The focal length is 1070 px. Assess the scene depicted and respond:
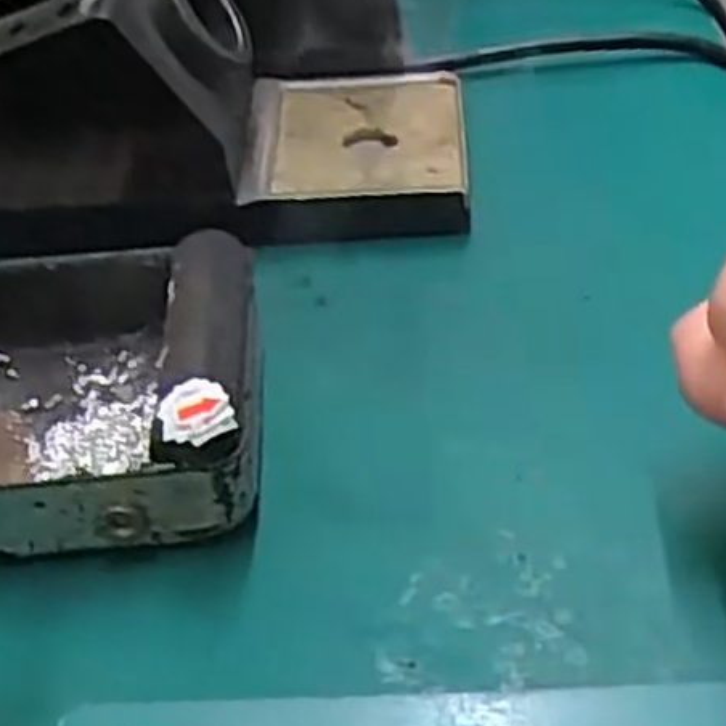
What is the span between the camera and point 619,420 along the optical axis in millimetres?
269

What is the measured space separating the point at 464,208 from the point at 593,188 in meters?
0.052

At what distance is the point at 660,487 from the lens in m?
0.252

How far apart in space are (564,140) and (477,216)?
0.056m

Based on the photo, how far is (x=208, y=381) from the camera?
233mm

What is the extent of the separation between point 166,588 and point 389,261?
12.5 centimetres

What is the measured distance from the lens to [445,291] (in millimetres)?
309

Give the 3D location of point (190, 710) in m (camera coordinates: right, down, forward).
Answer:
(-0.035, 0.070, 0.213)

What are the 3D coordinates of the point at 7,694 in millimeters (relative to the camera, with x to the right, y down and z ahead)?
(-74, 69, 223)

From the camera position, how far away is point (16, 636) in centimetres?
23.3

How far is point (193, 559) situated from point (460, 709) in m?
0.073

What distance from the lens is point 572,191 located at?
344 mm

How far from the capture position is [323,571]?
0.241 meters

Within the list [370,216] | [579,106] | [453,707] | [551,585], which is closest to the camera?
[453,707]

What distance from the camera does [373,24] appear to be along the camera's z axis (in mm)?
358

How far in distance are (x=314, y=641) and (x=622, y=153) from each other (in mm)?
209

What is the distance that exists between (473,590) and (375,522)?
0.096 feet

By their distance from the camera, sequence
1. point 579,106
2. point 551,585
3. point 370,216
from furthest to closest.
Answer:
point 579,106
point 370,216
point 551,585

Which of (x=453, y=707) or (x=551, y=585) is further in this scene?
(x=551, y=585)

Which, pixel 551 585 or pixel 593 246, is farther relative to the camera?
pixel 593 246

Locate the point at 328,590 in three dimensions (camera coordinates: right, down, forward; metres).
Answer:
(-0.008, 0.051, 0.237)

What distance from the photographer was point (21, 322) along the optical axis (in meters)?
0.292

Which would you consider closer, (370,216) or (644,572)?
(644,572)
